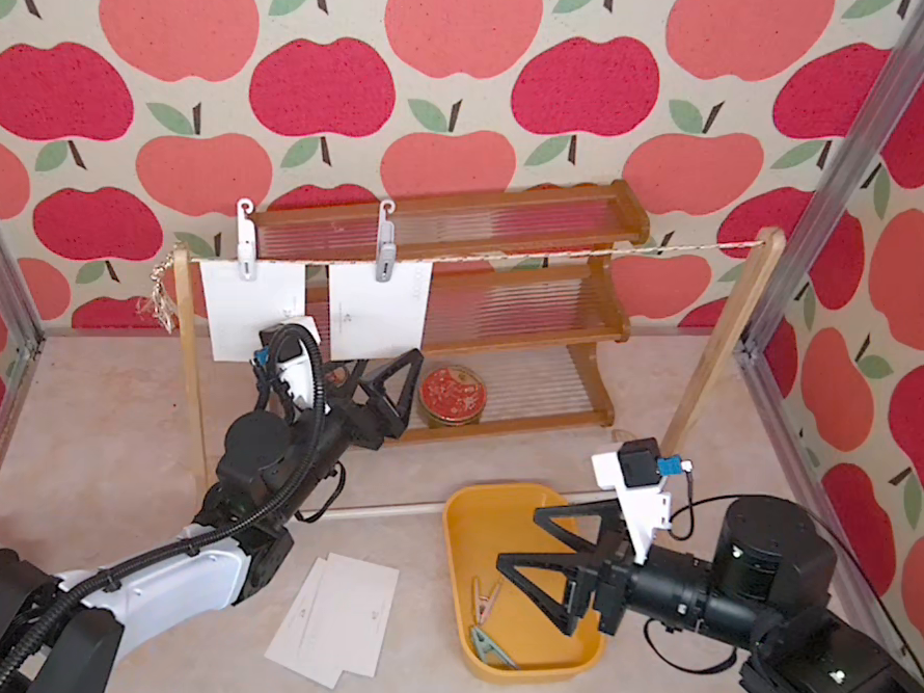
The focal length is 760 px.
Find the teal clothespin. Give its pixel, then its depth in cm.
(483, 645), 89.0 cm
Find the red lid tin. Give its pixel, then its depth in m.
(450, 395), 1.102 m
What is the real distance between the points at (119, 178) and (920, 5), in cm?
100.4
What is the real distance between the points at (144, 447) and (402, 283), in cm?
56.4
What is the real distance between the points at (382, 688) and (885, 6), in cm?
98.2
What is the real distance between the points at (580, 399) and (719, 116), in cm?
42.3
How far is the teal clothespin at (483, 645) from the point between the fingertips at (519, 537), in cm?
27.5
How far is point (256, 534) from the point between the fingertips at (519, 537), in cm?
23.3
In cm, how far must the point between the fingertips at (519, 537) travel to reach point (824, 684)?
24.4
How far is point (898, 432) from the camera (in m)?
0.956
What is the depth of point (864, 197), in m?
1.009
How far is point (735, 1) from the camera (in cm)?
89.0
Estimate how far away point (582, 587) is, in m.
0.576
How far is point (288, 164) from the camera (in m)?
1.047
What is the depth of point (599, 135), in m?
1.030
